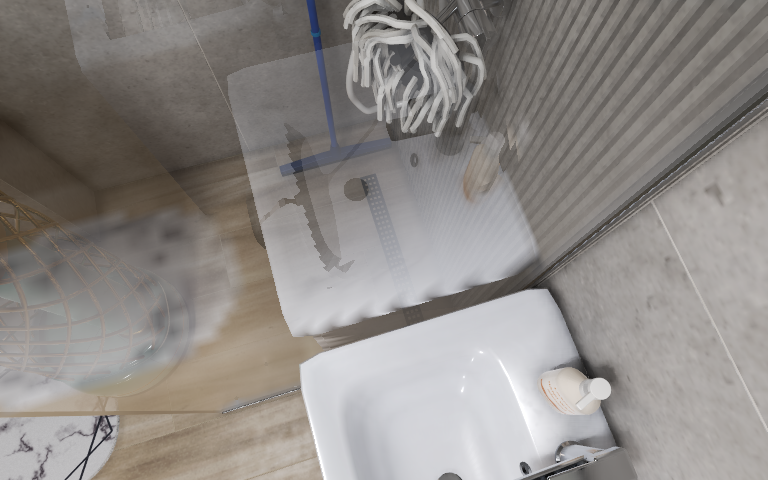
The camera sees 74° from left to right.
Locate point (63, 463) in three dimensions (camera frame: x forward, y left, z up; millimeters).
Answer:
(1562, 976, -680)

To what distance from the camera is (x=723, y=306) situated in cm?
51.0

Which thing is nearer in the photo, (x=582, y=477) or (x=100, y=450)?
(x=582, y=477)

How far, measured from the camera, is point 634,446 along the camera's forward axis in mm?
772

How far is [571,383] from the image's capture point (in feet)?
2.392

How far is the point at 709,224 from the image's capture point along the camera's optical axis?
19.61 inches

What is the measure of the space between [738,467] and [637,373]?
0.545ft

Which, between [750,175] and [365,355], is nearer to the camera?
[750,175]

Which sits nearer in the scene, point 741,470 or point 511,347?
point 741,470

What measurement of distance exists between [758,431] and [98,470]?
5.583ft

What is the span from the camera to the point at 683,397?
0.617 m

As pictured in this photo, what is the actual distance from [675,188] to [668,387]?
26.9 centimetres

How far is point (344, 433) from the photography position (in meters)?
0.827

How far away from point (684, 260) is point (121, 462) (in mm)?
1659

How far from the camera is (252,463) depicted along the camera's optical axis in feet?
5.181

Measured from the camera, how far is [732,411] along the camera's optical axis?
54.0cm

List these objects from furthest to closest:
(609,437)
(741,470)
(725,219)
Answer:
1. (609,437)
2. (741,470)
3. (725,219)

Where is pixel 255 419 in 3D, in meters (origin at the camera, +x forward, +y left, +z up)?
(1.619, 0.406, -0.567)

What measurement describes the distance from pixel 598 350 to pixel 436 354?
0.256 m

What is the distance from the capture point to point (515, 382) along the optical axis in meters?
0.853

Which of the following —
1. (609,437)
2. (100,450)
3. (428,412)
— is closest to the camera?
(609,437)

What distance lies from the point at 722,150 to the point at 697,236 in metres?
0.099

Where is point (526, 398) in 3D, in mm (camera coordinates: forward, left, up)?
(845, -235, -261)
